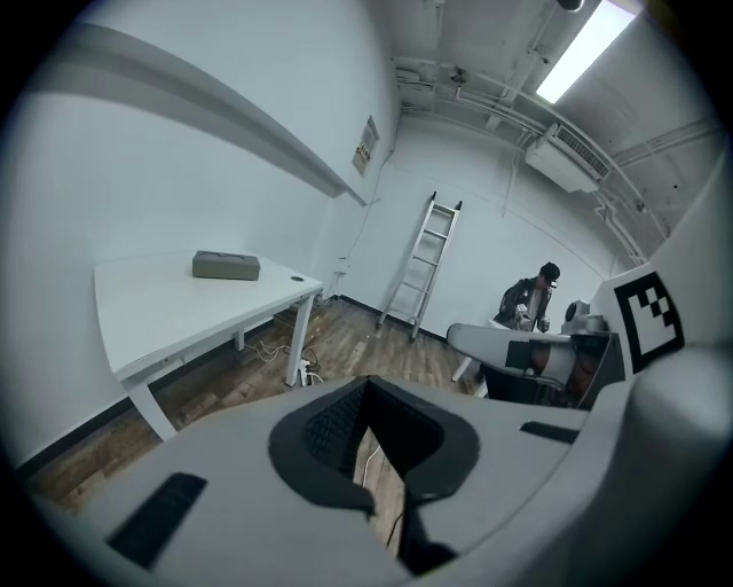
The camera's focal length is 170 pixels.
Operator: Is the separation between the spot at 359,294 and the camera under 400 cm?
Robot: Yes
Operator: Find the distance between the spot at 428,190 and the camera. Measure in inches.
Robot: 80.3 in
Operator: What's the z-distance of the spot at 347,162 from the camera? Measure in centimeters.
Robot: 130.5 cm
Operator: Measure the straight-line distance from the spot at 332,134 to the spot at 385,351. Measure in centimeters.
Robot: 199.0 cm
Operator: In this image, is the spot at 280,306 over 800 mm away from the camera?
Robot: No
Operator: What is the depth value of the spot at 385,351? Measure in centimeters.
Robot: 179.0 cm
